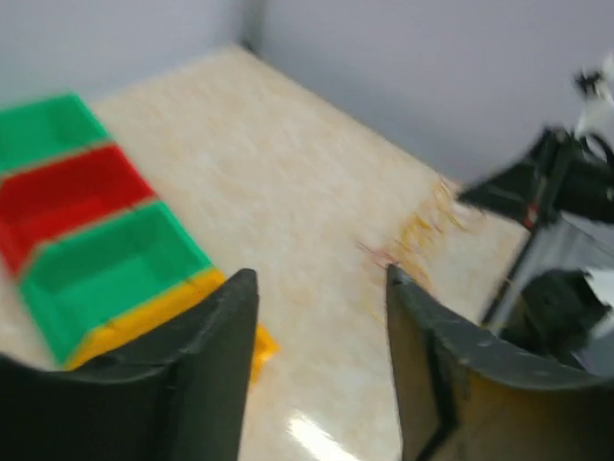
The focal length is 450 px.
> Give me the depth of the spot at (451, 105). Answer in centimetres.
80.5 centimetres
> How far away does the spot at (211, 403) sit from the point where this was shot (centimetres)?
8.9 centimetres
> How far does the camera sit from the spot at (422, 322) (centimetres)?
9.6 centimetres
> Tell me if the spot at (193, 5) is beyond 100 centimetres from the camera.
No
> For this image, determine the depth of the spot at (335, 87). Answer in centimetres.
94.3 centimetres
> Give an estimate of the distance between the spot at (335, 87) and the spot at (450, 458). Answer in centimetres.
93.5 centimetres
